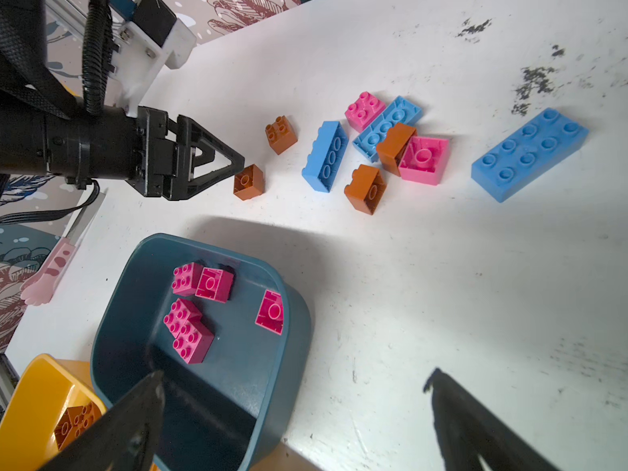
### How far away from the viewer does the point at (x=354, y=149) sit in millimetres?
The point at (x=354, y=149) lies at roughly 301mm from the camera.

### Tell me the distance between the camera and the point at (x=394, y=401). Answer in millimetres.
The point at (x=394, y=401) sits 209mm from the camera.

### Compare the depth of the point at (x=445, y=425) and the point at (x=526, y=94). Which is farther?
Of the point at (x=445, y=425) and the point at (x=526, y=94), the more distant from the viewpoint is the point at (x=526, y=94).

